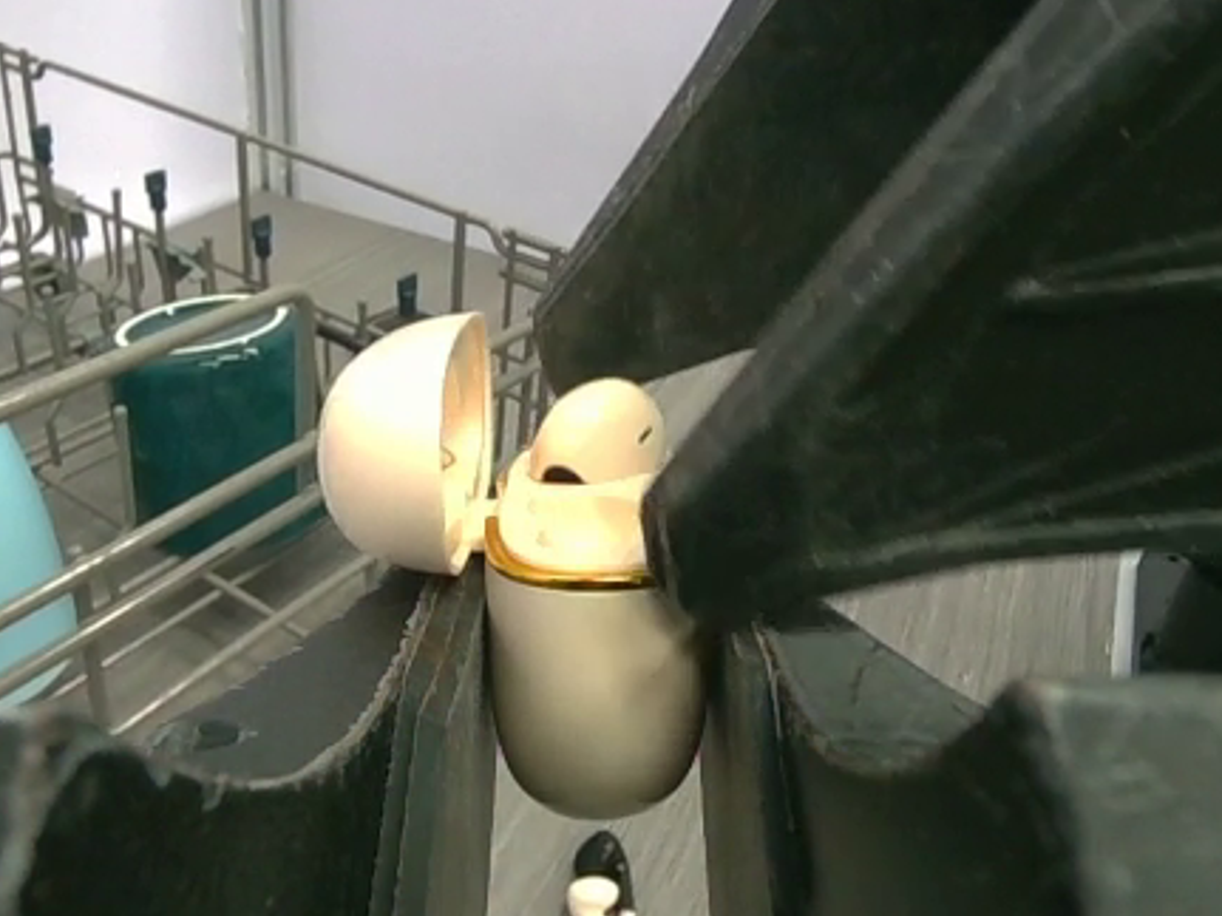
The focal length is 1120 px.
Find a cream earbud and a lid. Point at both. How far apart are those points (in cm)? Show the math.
Cream earbud: pixel (593, 894), depth ~ 37.3 cm
Lid: pixel (409, 409), depth ~ 10.0 cm
Offset in the image plane ~ 16.9 cm
Depth offset = 37.3 - 10.0 = 27.3 cm
Total distance = sqrt(offset in the image plane**2 + depth offset**2) = sqrt(16.9**2 + 27.3**2) = 32.1 cm
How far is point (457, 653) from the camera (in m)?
0.094
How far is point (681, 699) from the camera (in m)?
0.110
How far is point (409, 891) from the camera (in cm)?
7.4
